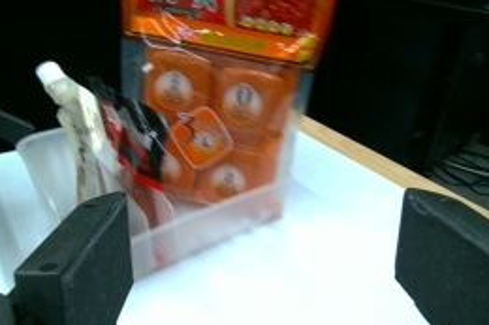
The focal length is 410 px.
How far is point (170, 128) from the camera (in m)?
0.41
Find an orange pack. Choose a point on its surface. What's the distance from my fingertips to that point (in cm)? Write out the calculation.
Where the fingertips would meet: at (263, 211), depth ≈ 11.2 cm
Orange pack: at (226, 21), depth ≈ 36.7 cm
Ahead = object depth − fingertip depth = 36.7 − 11.2 = 25.5 cm
Right of the fingertips ≈ -1.2 cm
Down from the fingertips ≈ -15.6 cm
Distance = √(ahead² + right² + down²) = √(25.5² + (-1.2)² + (-15.6)²) = 29.9 cm
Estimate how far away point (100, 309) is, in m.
0.08
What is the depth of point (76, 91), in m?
0.30
